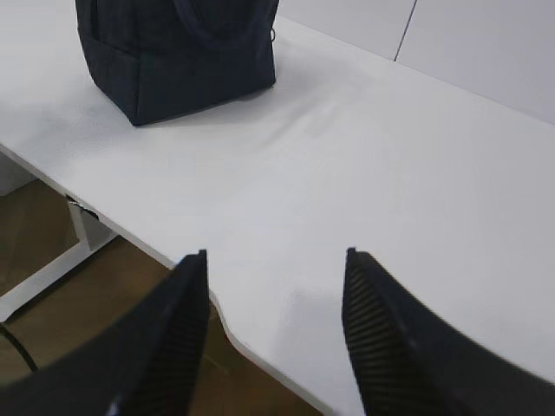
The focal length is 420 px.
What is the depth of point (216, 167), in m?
0.501
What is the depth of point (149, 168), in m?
0.485
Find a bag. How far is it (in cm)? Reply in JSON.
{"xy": [166, 58], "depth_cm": 49.1}
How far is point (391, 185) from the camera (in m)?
0.514
